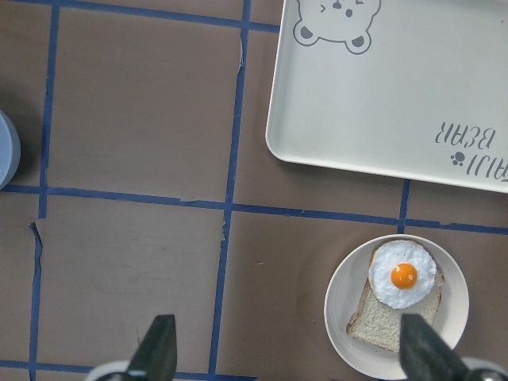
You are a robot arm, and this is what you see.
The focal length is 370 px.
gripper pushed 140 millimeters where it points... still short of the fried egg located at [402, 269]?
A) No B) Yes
B
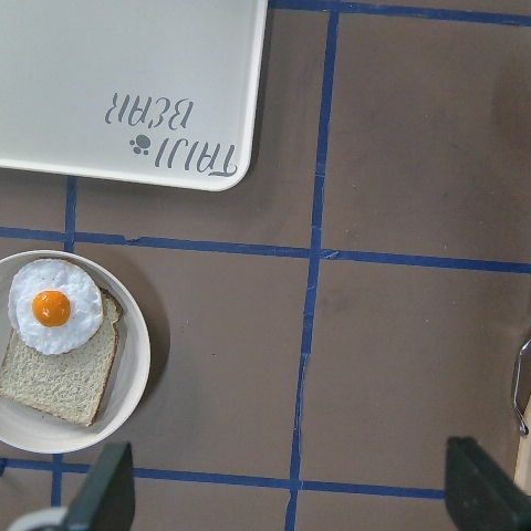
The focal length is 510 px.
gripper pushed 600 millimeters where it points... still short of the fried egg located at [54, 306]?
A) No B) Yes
A
